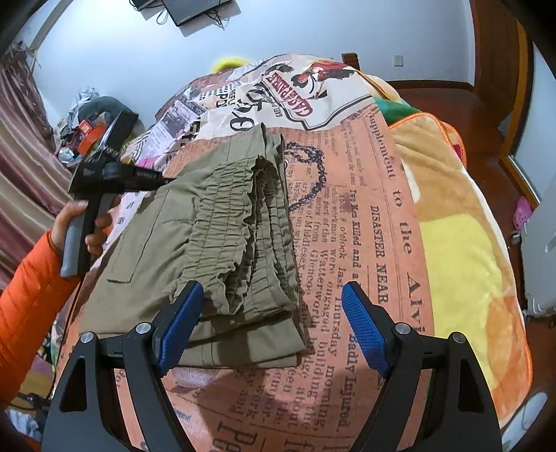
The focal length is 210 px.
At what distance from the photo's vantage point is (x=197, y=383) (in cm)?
11.4

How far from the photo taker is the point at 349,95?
32.0cm

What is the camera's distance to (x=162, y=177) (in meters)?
0.252

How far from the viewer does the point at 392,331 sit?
0.068 m

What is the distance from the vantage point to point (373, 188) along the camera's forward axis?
22.6 centimetres

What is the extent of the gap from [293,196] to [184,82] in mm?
1586

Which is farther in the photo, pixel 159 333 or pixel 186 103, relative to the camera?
pixel 186 103

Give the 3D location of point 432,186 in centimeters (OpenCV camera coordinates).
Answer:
(19.3, -5.2, 20.0)

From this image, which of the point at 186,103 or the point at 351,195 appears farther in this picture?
the point at 186,103

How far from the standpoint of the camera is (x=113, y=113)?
1.161m

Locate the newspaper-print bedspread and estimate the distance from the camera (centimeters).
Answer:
[358,216], 20.7 centimeters

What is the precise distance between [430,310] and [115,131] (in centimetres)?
37.7

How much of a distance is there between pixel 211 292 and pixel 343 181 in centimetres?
19.5

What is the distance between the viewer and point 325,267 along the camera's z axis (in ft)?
0.568

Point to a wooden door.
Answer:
(497, 52)

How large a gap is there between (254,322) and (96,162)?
0.782ft

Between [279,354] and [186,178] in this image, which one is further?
[186,178]

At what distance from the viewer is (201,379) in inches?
4.62

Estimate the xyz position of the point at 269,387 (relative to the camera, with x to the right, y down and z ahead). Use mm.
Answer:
(-1, 100, 111)
